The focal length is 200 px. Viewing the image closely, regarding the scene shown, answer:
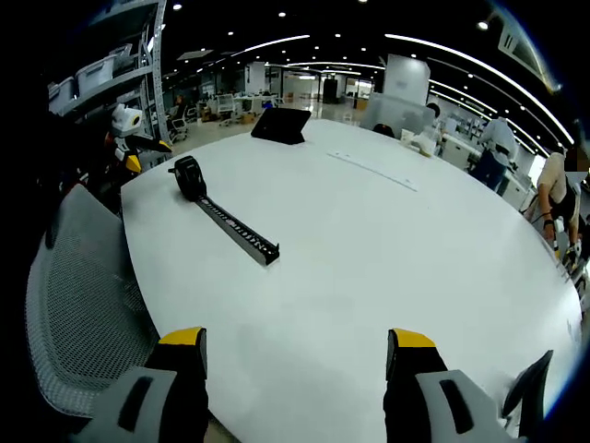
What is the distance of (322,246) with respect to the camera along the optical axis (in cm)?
28.1

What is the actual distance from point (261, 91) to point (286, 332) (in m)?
5.639

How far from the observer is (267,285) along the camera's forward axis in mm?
230

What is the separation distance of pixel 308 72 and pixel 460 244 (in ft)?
21.972

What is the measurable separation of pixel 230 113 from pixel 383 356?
4.764 metres

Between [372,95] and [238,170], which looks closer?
[238,170]

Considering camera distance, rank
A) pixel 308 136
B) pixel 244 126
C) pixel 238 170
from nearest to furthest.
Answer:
1. pixel 238 170
2. pixel 308 136
3. pixel 244 126

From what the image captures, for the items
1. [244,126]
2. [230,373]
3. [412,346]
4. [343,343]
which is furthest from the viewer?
[244,126]

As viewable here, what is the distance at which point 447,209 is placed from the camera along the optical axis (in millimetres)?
391

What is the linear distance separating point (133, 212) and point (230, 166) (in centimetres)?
28.0

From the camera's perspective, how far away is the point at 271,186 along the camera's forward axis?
40.1cm

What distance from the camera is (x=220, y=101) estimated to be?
3.408m

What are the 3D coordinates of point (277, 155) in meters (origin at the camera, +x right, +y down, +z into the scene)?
(-0.058, -0.232, 0.539)

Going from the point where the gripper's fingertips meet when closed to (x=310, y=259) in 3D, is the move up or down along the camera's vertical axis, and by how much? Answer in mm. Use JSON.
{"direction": "up", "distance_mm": 27}

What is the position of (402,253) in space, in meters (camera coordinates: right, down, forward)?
(0.167, 0.030, 0.277)

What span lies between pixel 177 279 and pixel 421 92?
5.931m

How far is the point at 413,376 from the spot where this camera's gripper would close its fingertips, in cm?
8.7

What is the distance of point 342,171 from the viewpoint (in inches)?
18.87

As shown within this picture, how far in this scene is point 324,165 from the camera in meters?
0.500

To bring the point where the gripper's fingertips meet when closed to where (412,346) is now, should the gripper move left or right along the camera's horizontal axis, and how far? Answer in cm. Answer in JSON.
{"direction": "right", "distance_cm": 4.8}

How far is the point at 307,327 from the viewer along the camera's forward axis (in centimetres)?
19.3

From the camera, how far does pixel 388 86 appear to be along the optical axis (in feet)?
12.343

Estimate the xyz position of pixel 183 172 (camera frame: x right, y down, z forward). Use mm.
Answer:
(-229, -127, 335)

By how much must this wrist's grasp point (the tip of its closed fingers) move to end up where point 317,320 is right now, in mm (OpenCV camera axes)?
(19, 33, 74)

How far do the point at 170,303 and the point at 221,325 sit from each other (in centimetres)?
7.9

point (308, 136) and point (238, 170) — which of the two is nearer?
point (238, 170)
